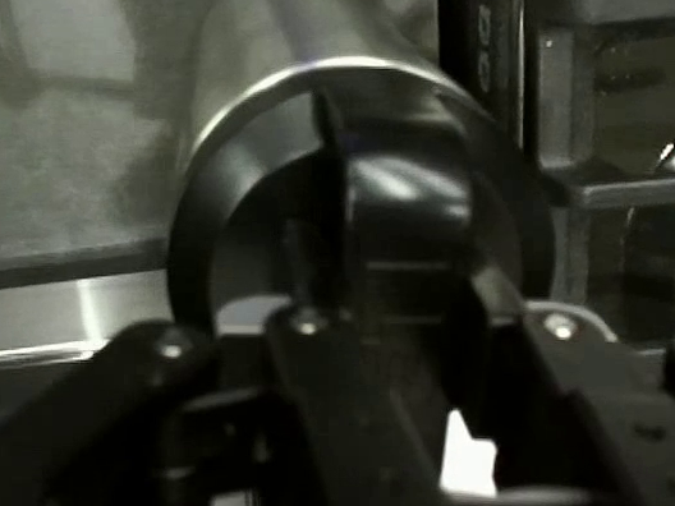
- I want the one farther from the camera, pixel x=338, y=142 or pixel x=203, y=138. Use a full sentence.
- Checking pixel x=338, y=142 against pixel x=203, y=138, the farther from the camera turns out to be pixel x=203, y=138.
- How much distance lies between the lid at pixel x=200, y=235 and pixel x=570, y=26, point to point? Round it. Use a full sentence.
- Measured in 3D, the distance from the lid at pixel x=200, y=235 to pixel x=570, y=26 is 0.16 m.
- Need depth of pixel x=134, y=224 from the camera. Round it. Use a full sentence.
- Along the camera's viewing axis, pixel x=134, y=224 is 0.40 m out.
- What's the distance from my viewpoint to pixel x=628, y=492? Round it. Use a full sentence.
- In camera coordinates, pixel x=628, y=492 has a depth of 0.09 m.
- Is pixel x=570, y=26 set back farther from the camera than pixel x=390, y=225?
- Yes
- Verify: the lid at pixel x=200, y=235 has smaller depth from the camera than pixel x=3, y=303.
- Yes
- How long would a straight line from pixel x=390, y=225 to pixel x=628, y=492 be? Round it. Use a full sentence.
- Going straight from pixel x=390, y=225 to pixel x=628, y=492 covers 0.07 m.
